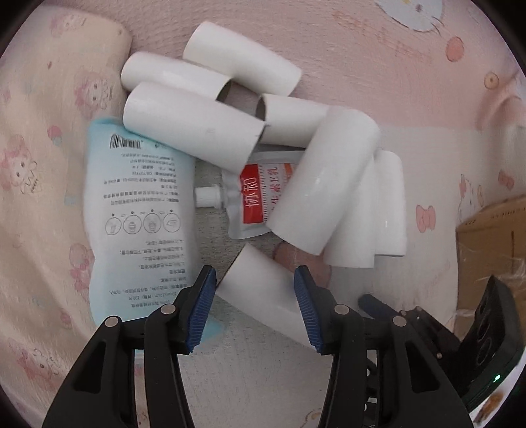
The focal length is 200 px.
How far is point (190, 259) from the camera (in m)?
0.124
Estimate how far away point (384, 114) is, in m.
0.211
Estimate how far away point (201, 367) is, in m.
0.143
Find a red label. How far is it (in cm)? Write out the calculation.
Position in the image: (251, 184)
Opposite edges: (249, 164), (253, 223)
Size in pixels = √((253 - 249)² + (223 - 164)²) = 59 px
Physical size ≈ 4.3 cm
Depth = focal length · physical size / size in pixels = 200 · 4.3 / 59 = 14.6 cm
